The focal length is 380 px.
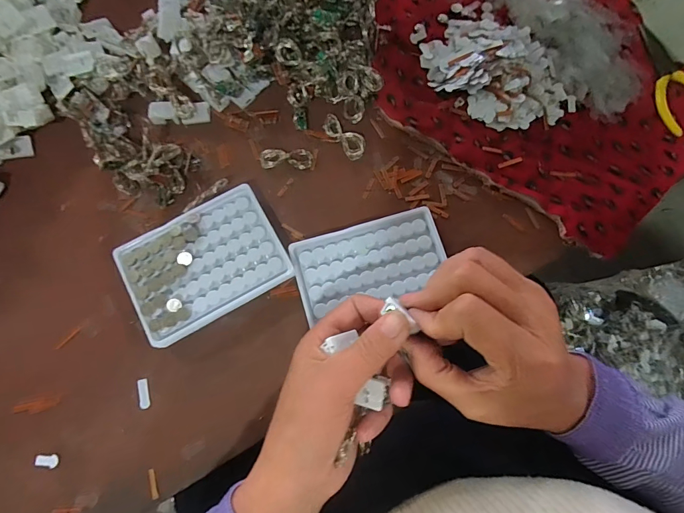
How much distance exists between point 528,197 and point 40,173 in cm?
46.3

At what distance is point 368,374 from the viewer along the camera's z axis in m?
0.230

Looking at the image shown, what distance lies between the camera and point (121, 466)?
1.010ft

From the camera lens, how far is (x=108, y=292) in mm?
333

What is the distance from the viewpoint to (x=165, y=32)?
0.377 metres

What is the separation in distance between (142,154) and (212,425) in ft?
0.814

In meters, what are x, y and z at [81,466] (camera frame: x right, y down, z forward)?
(-0.211, 0.170, 0.308)

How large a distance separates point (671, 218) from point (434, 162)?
356 millimetres

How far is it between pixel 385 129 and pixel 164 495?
36.9 cm

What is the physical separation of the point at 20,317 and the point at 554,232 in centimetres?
47.8

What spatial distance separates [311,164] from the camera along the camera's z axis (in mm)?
361

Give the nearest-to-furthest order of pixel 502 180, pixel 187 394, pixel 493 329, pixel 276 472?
1. pixel 493 329
2. pixel 276 472
3. pixel 187 394
4. pixel 502 180

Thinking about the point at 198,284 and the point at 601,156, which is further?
the point at 601,156

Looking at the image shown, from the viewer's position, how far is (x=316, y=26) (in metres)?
0.356

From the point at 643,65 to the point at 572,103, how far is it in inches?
3.49

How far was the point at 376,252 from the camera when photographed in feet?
1.105

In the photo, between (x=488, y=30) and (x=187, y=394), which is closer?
(x=187, y=394)

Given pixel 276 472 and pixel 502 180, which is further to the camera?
pixel 502 180

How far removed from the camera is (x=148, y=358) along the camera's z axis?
1.053 ft

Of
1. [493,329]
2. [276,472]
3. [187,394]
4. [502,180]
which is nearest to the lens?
[493,329]

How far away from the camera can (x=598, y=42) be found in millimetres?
379

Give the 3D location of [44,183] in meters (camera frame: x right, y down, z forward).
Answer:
(-0.284, -0.070, 0.363)

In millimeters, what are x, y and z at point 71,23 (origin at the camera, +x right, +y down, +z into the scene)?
(-279, -240, 392)
